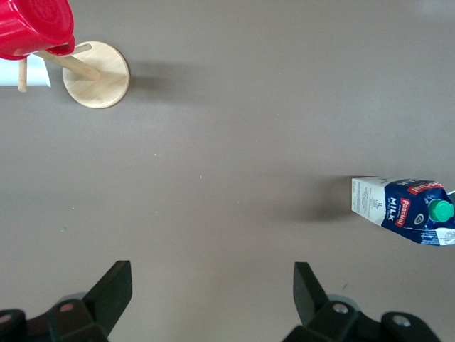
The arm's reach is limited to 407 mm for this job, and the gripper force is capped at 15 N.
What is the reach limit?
The reach limit is 407 mm.
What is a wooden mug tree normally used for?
Hanging mugs
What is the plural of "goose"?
Geese
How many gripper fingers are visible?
Two
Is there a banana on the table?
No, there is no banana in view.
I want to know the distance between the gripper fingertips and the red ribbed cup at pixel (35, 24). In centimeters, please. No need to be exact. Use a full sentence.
The separation between the fingertips and the red ribbed cup at pixel (35, 24) measures 28 centimeters.
